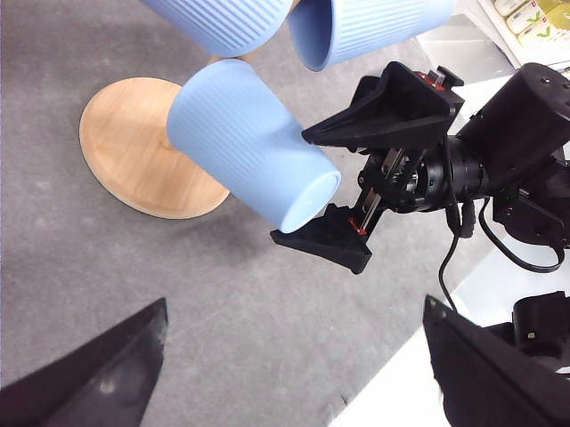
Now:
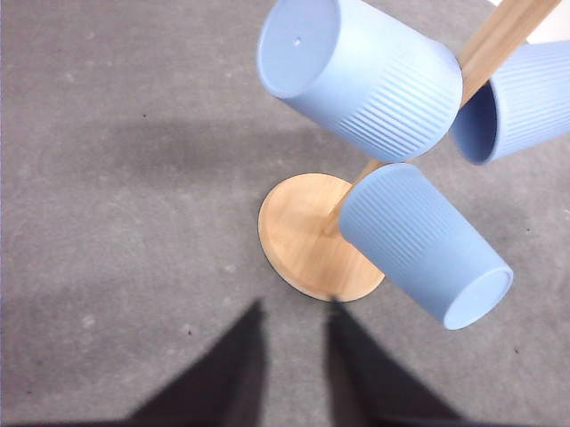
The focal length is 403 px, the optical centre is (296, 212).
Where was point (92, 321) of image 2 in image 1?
out of view
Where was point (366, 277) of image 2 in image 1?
[210, 193]
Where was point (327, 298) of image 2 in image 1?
[167, 215]
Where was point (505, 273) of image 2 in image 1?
[335, 176]
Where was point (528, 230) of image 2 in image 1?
hidden
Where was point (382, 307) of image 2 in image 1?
[227, 222]
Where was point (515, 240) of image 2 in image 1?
[351, 158]
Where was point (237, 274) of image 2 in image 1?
[53, 191]
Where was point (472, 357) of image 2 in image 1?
[309, 263]
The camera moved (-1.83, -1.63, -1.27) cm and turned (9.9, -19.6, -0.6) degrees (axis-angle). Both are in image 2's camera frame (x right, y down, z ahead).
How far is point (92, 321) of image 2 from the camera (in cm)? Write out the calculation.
Same point in image 1: out of view, so can't triangulate
Depth ~ 32.7 cm
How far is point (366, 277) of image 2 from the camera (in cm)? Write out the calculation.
Same point in image 1: (210, 193)
Lens distortion: small
Corrected for the turn = (210, 193) rotated by (-9.9, 19.6, 0.6) degrees = (350, 263)
Disparity in x = 350 - 366 = -16 px
Pixels from centre = 350 - 296 = 54 px
Depth = (focal length * move right - pixels from centre * move ahead) / disparity = (403 * (-1.83) - 54 * (-1.27)) / (-16) = (-737.49 - (-68.58)) / (-16) = -668.91 / (-16) = 41.8 cm
